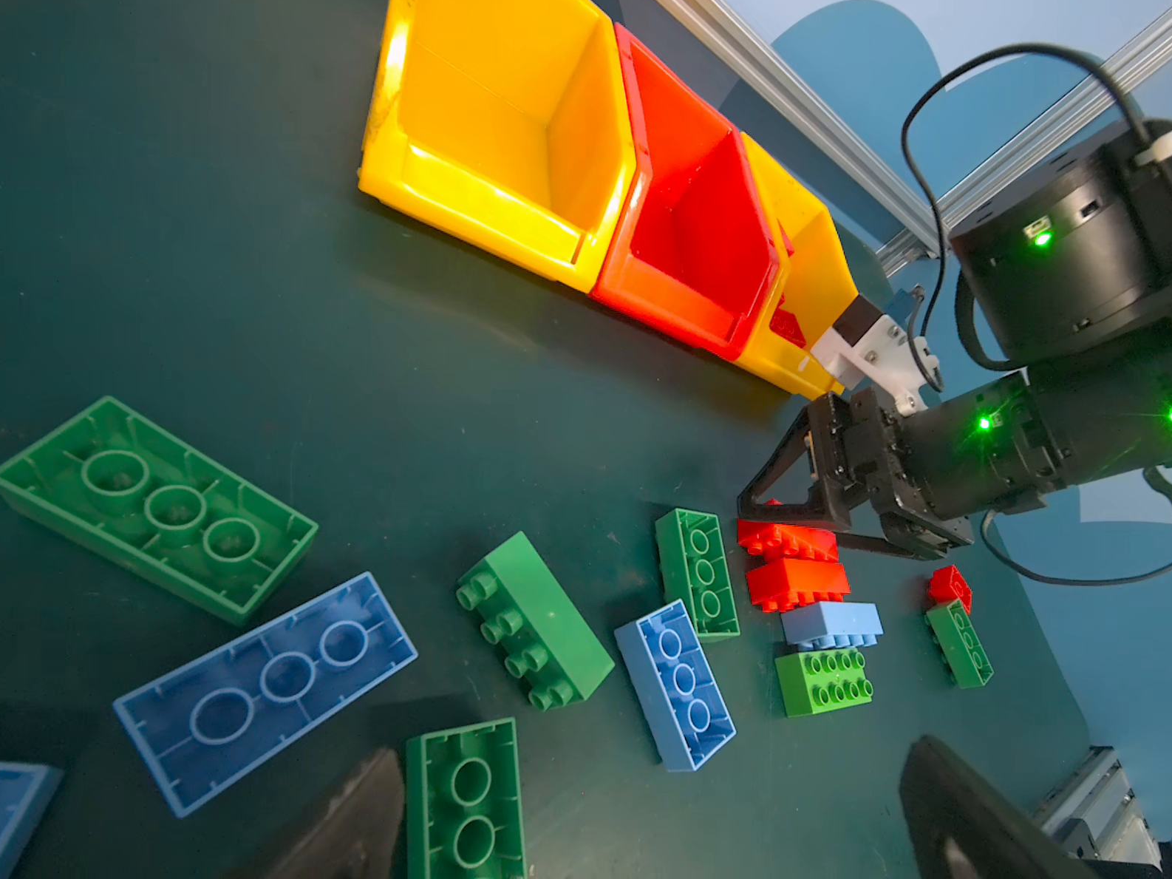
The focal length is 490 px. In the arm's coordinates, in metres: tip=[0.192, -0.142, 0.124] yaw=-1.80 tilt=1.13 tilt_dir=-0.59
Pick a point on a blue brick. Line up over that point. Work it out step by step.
Blue brick: pixel (215, 717)
Spot straight below the gripper: (464, 780)
Gap right in the image ~ -0.070 m
Gap up in the image ~ 0.012 m
Image right, in the arm's axes = (cos(yaw), sin(yaw)) = (cos(-1.80), sin(-1.80)) = (-0.227, -0.974)
Image up, in the arm's axes = (-sin(yaw), cos(yaw)) = (0.974, -0.227)
Move = gap right * image right + gap up * image up = -0.070 * (-0.227, -0.974) + 0.012 * (0.974, -0.227) = (0.028, 0.065) m
Target = tip + move = (0.192, -0.142) + (0.028, 0.065) = (0.220, -0.077) m
Distance to move = sqrt(0.028**2 + 0.065**2) = 0.071 m
Lined up to begin with (within 0.02 m)? 0.071 >= 0.02, so no
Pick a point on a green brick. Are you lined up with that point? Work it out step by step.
Green brick: pixel (111, 483)
Spot straight below the gripper: (464, 780)
Gap right in the image ~ -0.112 m
Gap up in the image ~ 0.066 m
Image right, in the arm's axes = (cos(yaw), sin(yaw)) = (cos(-1.80), sin(-1.80)) = (-0.227, -0.974)
Image up, in the arm's axes = (-sin(yaw), cos(yaw)) = (0.974, -0.227)
Move = gap right * image right + gap up * image up = -0.112 * (-0.227, -0.974) + 0.066 * (0.974, -0.227) = (0.090, 0.094) m
Target = tip + move = (0.192, -0.142) + (0.090, 0.094) = (0.282, -0.048) m
Distance to move = sqrt(0.090**2 + 0.094**2) = 0.130 m
Lined up (within 0.02 m)? 0.130 >= 0.02, so no
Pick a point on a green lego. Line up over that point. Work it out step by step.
Green lego: pixel (688, 532)
Spot straight below the gripper: (464, 780)
Gap right in the image ~ 0.101 m
Gap up in the image ~ 0.108 m
Image right, in the arm's axes = (cos(yaw), sin(yaw)) = (cos(-1.80), sin(-1.80)) = (-0.227, -0.974)
Image up, in the arm's axes = (-sin(yaw), cos(yaw)) = (0.974, -0.227)
Move = gap right * image right + gap up * image up = 0.101 * (-0.227, -0.974) + 0.108 * (0.974, -0.227) = (0.082, -0.123) m
Target = tip + move = (0.192, -0.142) + (0.082, -0.123) = (0.274, -0.265) m
Distance to move = sqrt(0.082**2 + (-0.123)**2) = 0.148 m
Lined up to begin with (within 0.02 m)? 0.148 >= 0.02, so no
